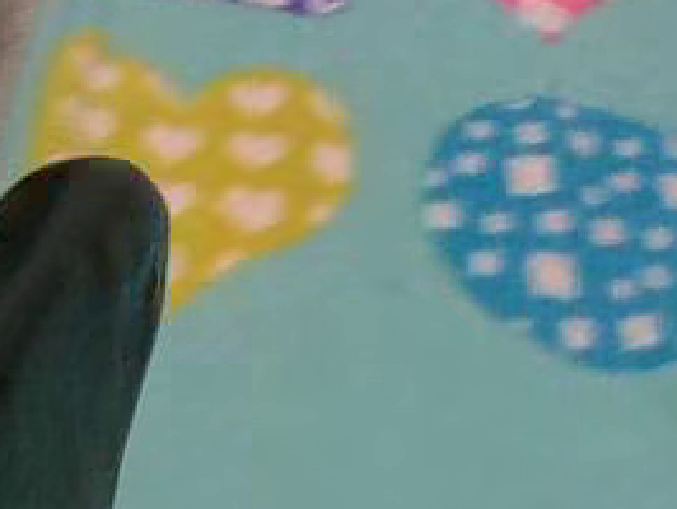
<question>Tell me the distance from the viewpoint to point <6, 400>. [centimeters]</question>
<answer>6.8cm</answer>
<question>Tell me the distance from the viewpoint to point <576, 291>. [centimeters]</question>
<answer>34.8cm</answer>
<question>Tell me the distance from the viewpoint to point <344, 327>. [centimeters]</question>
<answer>32.1cm</answer>
